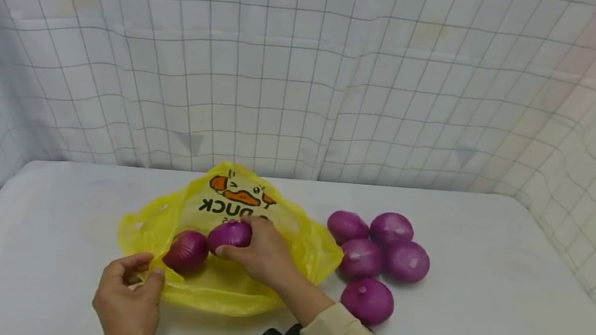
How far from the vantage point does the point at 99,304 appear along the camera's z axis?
0.382m

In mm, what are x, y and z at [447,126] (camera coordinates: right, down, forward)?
(300, -91, 775)

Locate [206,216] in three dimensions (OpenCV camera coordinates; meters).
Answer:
(-0.161, 0.096, 0.652)

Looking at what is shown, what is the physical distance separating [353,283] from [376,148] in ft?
1.125

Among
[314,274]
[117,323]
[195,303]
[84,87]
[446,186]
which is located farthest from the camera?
[446,186]

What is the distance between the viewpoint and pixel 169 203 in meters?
0.520

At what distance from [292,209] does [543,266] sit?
0.505m

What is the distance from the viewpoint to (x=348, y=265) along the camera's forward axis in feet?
1.923

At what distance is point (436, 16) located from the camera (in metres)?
0.624

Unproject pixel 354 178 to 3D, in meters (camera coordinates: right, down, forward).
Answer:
(0.126, 0.028, 0.840)

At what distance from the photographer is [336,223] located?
2.126 feet

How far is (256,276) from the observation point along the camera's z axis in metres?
0.453

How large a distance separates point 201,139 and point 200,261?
293 millimetres

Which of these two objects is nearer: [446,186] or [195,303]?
[195,303]

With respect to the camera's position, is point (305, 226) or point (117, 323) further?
point (305, 226)

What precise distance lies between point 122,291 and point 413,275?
42.1 cm

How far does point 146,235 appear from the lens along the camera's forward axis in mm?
494

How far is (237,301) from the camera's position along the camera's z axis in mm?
464

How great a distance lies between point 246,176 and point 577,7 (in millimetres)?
599

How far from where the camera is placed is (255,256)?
18.33 inches

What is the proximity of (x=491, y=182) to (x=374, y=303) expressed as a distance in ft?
1.598

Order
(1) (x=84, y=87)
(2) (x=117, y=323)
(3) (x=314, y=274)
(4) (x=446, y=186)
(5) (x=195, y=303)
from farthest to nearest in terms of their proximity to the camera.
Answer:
(4) (x=446, y=186)
(1) (x=84, y=87)
(3) (x=314, y=274)
(5) (x=195, y=303)
(2) (x=117, y=323)

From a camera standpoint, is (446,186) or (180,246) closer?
(180,246)
